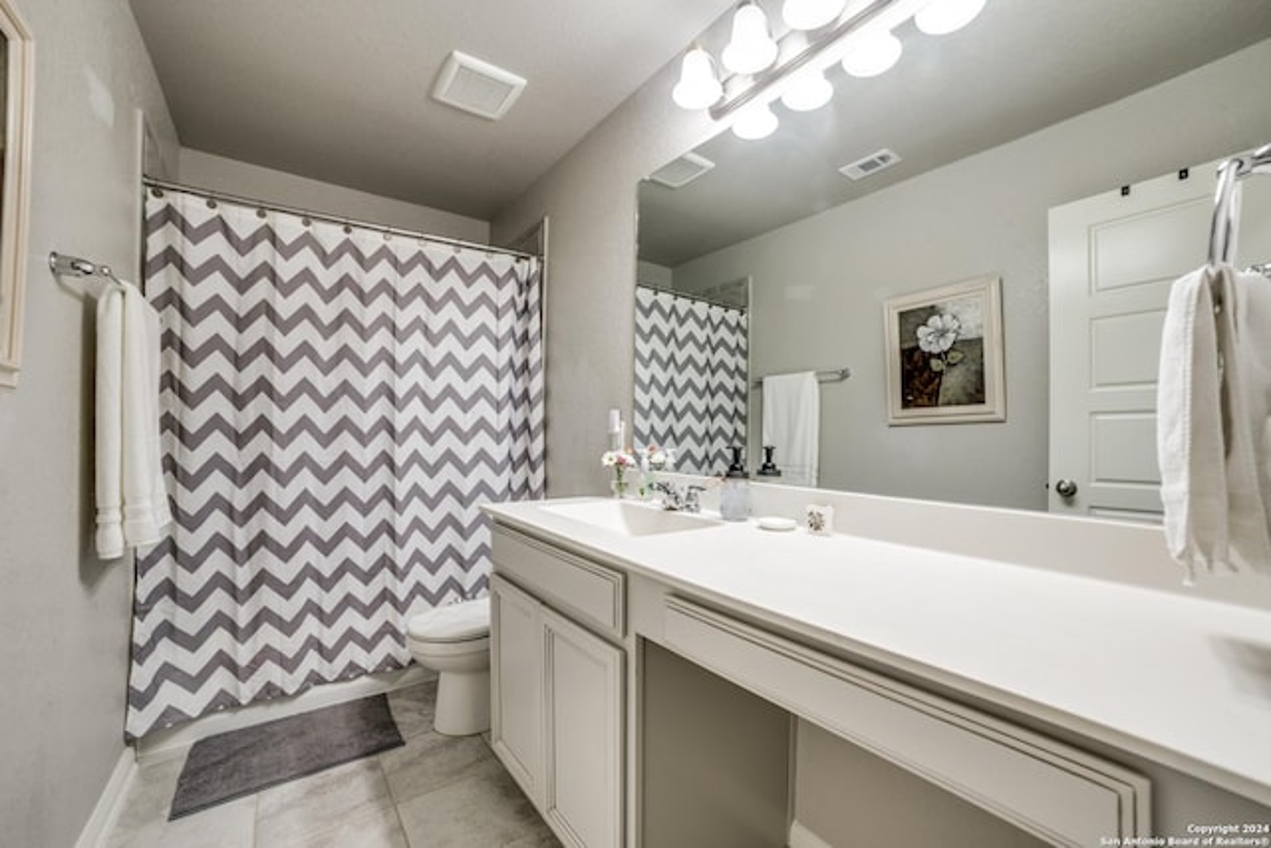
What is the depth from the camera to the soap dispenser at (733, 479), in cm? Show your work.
Opposite edges: (735, 445), (735, 521)
Real size parallel to the image plane ≈ 21.5 cm
Apparent size = 521 - 445 = 76 px
Focal length ≈ 520 px
Depth = focal length · real size / apparent size = 520 · 21.5 / 76 = 147.1 cm
